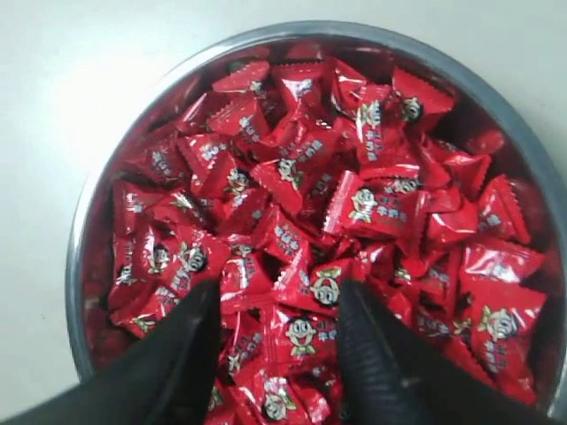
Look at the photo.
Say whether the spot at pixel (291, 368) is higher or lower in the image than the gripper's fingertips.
Lower.
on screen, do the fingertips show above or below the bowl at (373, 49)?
Below.
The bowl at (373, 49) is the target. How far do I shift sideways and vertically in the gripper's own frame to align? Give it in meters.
Right 0.04 m, up 0.06 m.
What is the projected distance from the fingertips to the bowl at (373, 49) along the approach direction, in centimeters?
Approximately 11 cm.
